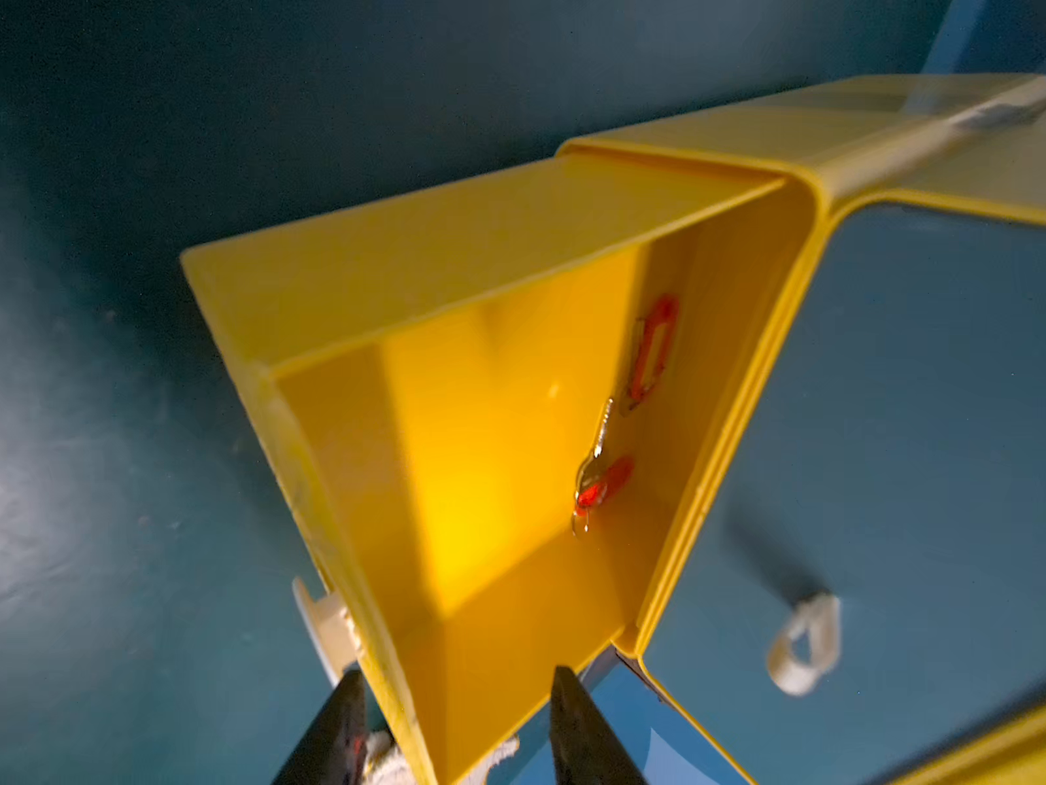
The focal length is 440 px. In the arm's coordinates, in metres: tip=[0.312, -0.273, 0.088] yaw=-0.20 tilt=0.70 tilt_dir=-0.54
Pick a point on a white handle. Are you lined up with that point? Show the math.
White handle: pixel (818, 614)
Spot straight below the gripper: (324, 473)
Gap right in the image ≈ 0.080 m
Gap up in the image ≈ -0.009 m
Image right, in the arm's axes = (cos(yaw), sin(yaw)) = (cos(-0.20), sin(-0.20)) = (0.980, -0.199)
Image up, in the arm's axes = (-sin(yaw), cos(yaw)) = (0.199, 0.980)
Move = gap right × image right + gap up × image up = 0.080 × (0.980, -0.199) + (-0.009) × (0.199, 0.980) = (0.077, -0.025) m
New position = tip + move = (0.312, -0.273) + (0.077, -0.025) = (0.389, -0.298) m
Length of the move = √(0.077² + (-0.025)²) = 0.081 m
Lined up (within 0.02 m)? 0.081 ≥ 0.02, so no
